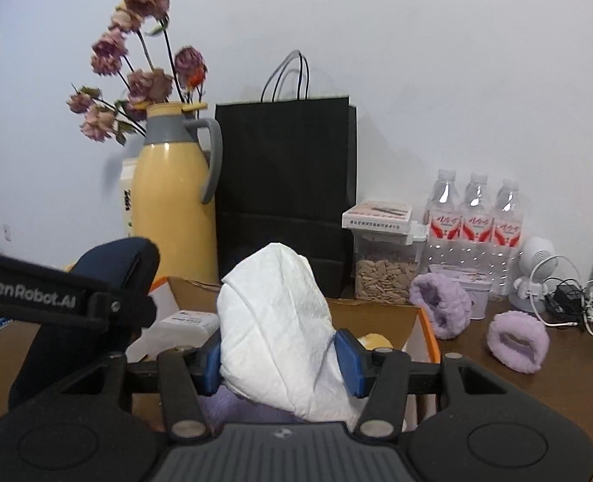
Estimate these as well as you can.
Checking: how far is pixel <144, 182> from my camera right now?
roughly 430 millimetres

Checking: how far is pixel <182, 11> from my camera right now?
roughly 602 millimetres

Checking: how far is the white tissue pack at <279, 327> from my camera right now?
roughly 116 millimetres

